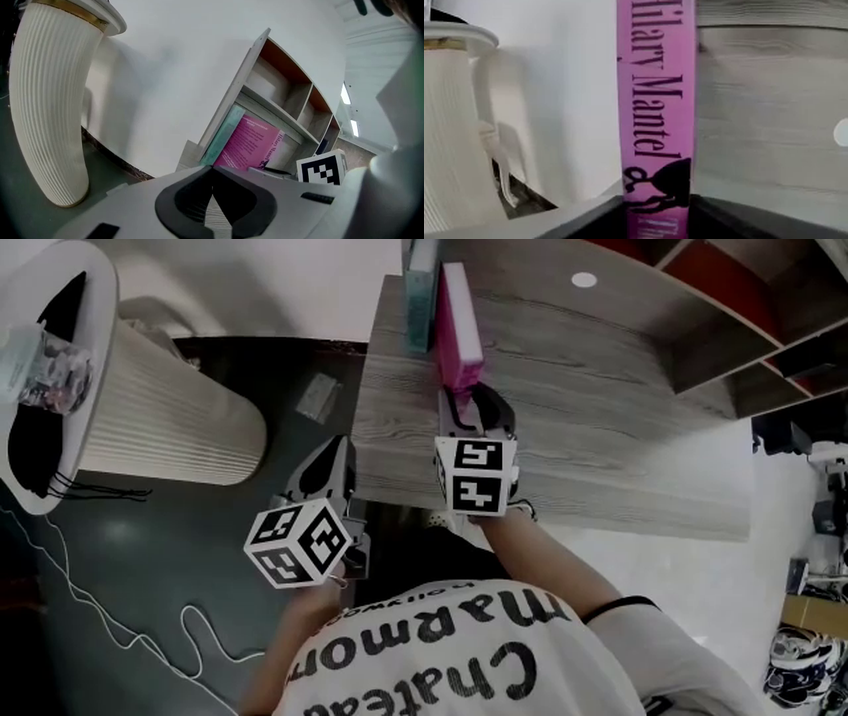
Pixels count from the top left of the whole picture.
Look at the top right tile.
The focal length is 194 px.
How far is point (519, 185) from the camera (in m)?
0.874
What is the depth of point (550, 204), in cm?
74.6
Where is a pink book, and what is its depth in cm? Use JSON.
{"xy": [656, 99], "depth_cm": 8.1}
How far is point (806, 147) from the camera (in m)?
0.287
